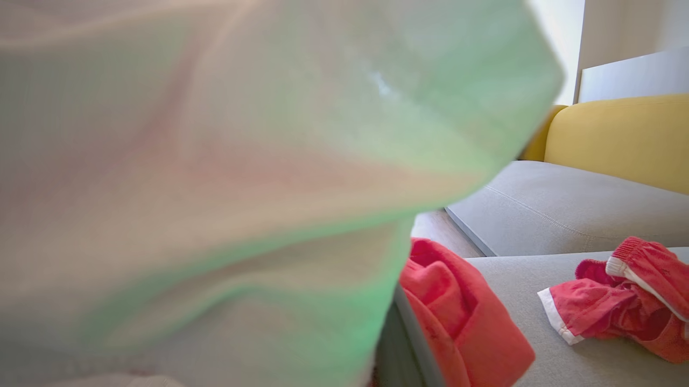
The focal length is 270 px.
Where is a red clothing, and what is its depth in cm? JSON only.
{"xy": [625, 297], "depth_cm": 25.2}
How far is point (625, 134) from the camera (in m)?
1.076
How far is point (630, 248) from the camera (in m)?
0.265
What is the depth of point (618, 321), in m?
0.260
